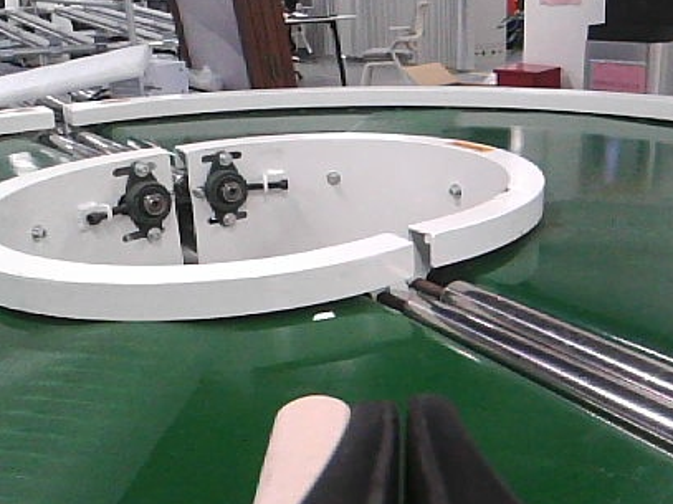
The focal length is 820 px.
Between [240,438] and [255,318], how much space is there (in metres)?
0.177

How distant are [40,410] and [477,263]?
0.400m

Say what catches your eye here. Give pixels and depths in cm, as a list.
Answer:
- slim beige brush (291,463): 35.9 cm

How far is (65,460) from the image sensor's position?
0.478m

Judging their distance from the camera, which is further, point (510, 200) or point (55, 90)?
point (55, 90)

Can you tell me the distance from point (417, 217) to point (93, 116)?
0.747m

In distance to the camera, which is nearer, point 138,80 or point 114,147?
point 114,147

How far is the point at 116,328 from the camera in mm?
644

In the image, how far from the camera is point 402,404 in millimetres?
514

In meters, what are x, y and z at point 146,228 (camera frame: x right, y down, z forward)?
(-0.248, -0.031, 1.099)

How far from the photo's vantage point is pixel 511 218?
2.520 ft

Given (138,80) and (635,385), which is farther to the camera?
(138,80)

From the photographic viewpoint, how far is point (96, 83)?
6.421ft

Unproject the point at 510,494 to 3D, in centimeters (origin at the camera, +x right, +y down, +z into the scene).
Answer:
(1.9, 2.7, 8.9)

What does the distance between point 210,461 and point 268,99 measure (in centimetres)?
131.0

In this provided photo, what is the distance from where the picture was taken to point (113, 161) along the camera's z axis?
1073 mm

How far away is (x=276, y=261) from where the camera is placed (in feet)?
2.182

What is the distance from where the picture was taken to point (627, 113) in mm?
1437
